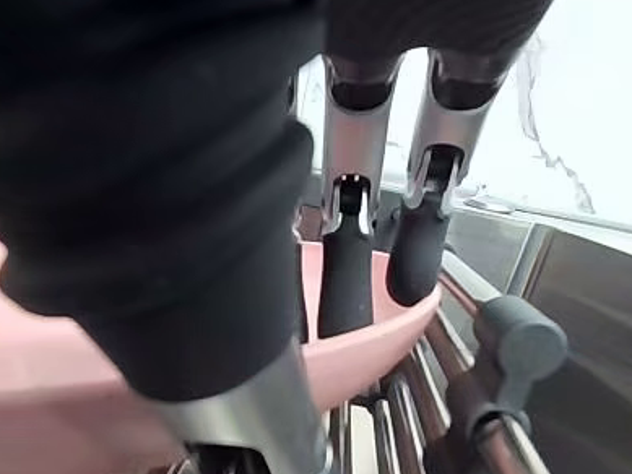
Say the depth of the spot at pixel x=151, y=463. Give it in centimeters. 7.0
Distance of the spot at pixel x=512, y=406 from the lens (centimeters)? 9.2
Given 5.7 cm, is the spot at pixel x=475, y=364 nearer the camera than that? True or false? False.
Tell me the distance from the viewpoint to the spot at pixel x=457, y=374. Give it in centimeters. 10.4
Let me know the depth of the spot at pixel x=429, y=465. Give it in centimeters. 9.8
